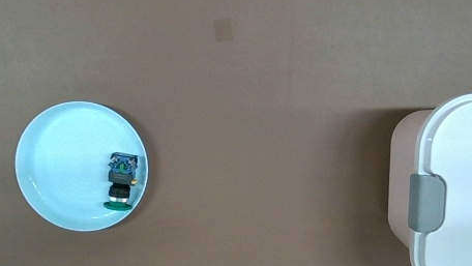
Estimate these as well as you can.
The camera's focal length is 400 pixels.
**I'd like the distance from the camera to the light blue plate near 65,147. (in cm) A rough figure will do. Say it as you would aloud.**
fifty-seven centimetres

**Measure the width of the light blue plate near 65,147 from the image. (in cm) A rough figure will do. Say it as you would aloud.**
eighteen centimetres

